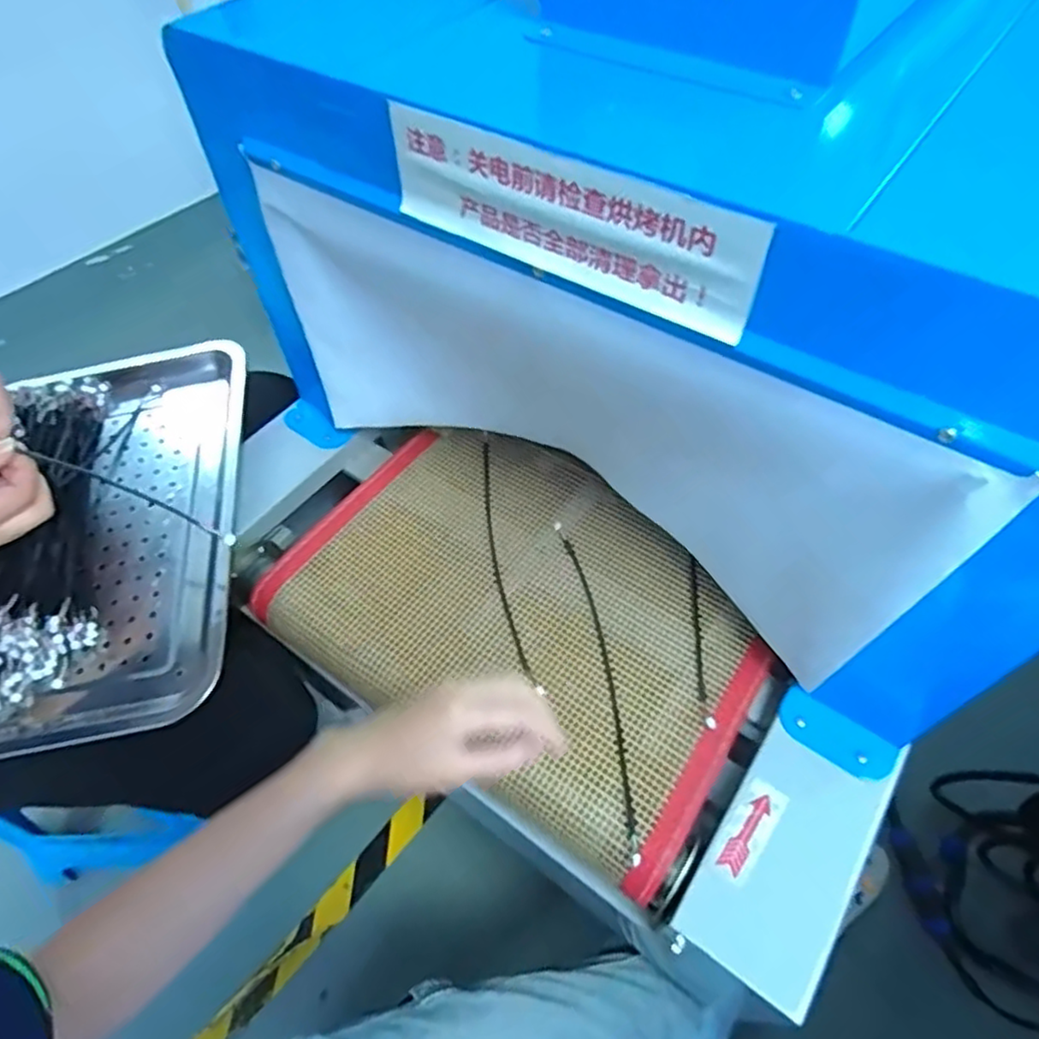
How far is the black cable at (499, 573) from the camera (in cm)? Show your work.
Opposite edges: (483, 439), (542, 697)
Physical size ≈ 23.2 cm
Apparent size = √((542 − 483)² + (697 − 439)²) = 265 px
Focal length ≈ 660 px
Depth = focal length × physical size ÷ apparent size = 660 × 23.2 ÷ 265 = 57.8 cm
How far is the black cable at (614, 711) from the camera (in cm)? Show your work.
Opposite edges: (562, 526), (638, 865)
Physical size ≈ 26.9 cm
Apparent size = √((638 − 562)² + (865 − 526)²) = 347 px
Depth = focal length × physical size ÷ apparent size = 660 × 26.9 ÷ 347 = 51.2 cm
